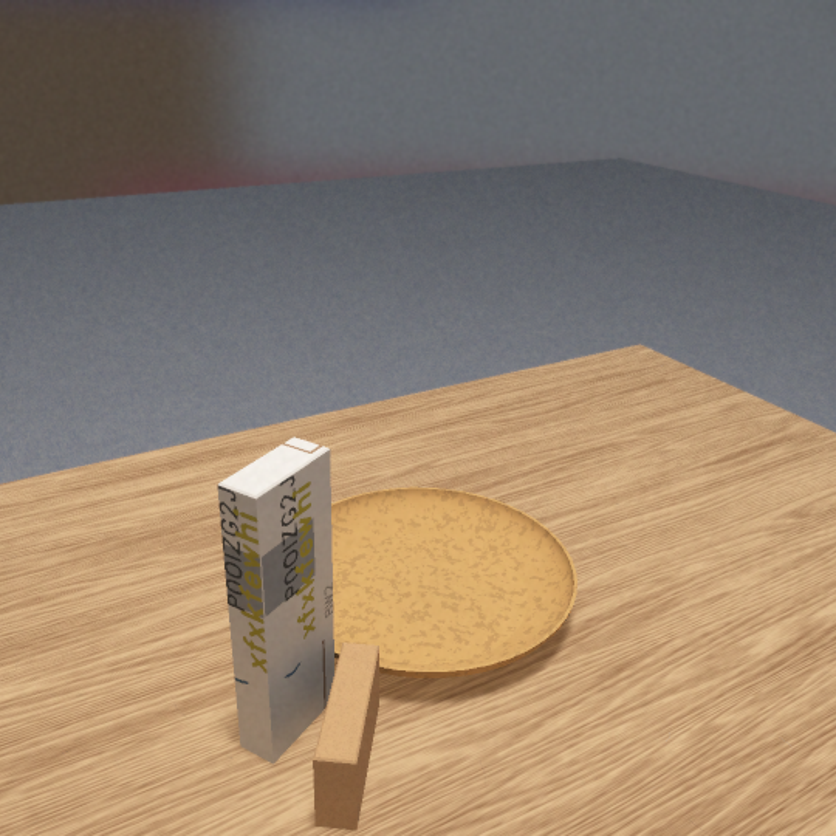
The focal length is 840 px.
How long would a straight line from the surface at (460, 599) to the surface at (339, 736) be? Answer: approximately 6 in
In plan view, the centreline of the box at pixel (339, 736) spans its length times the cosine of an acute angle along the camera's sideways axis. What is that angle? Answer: approximately 85 deg
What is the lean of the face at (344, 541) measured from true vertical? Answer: approximately 66 deg
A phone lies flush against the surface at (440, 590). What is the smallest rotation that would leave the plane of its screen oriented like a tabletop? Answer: approximately 0 deg
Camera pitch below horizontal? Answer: approximately 26 deg
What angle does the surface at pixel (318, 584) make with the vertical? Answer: approximately 0 deg
